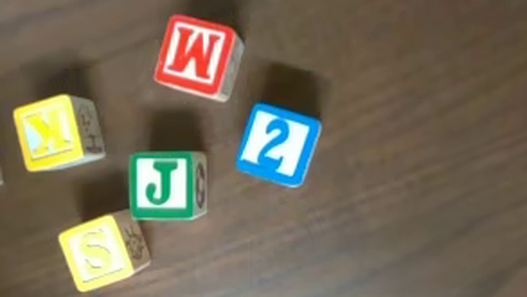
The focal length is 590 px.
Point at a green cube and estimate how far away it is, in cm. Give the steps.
Position in the image: (166, 173)
Opposite edges: (130, 186), (205, 186)
Size in pixels = 205 - 130 = 75 px
Actual size ≈ 3.4 cm
Distance from the camera = focal length · actual size / size in pixels = 590 · 3.4 / 75 = 26.7 cm
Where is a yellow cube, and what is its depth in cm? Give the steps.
Position in the image: (107, 249)
Opposite edges: (69, 264), (142, 237)
Size in pixels = √((142 - 69)² + (264 - 237)²) = 78 px
Actual size ≈ 3.7 cm
Distance from the camera = focal length · actual size / size in pixels = 590 · 3.7 / 78 = 28.0 cm
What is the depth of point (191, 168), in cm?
25.8
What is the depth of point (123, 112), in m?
0.295
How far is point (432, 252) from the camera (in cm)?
26.6
